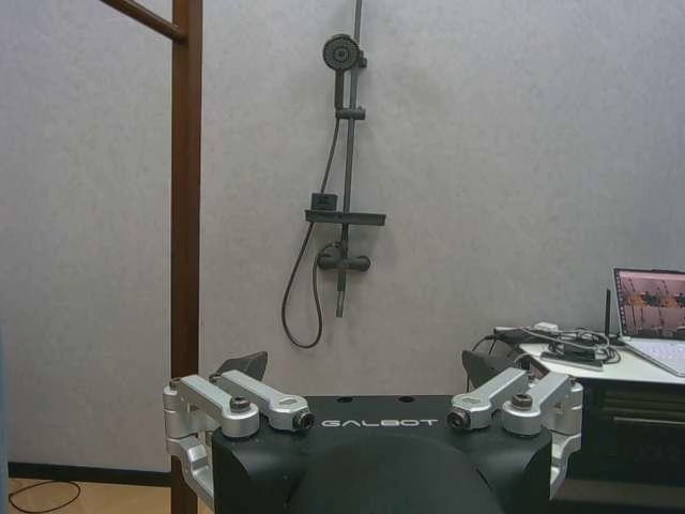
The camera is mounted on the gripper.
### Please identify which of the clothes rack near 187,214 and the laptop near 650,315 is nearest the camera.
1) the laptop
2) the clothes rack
2

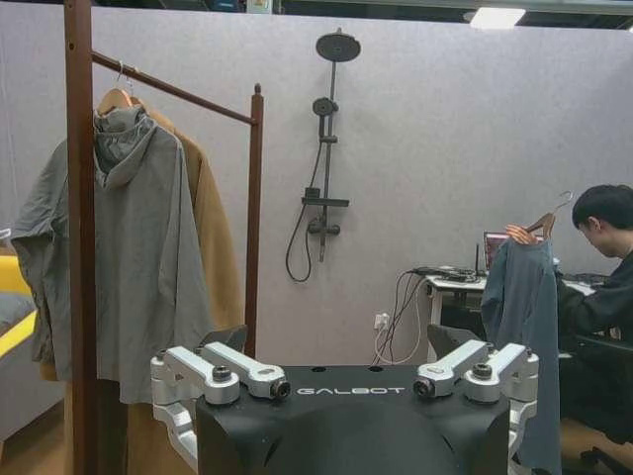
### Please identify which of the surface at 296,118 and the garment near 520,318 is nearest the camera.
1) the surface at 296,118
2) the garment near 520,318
2

